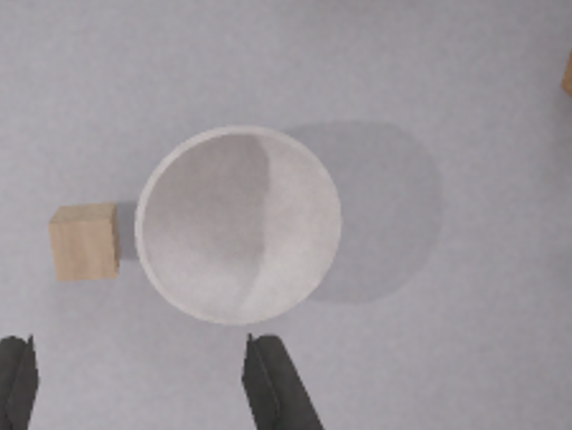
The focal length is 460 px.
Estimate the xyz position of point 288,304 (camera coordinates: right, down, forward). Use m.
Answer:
(0.002, 0.039, 0.207)

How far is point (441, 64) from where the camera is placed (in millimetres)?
222

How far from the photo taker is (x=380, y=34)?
21.0cm

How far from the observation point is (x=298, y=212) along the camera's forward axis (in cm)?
21.6

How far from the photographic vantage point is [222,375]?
0.243 meters

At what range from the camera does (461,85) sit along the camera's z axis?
0.749 feet

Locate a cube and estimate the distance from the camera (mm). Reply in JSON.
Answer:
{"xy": [85, 242], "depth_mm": 176}

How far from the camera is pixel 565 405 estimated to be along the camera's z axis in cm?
34.3

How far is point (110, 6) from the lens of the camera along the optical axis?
0.176 m

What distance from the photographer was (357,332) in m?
0.256

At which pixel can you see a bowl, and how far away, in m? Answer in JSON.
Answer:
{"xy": [237, 225], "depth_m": 0.215}
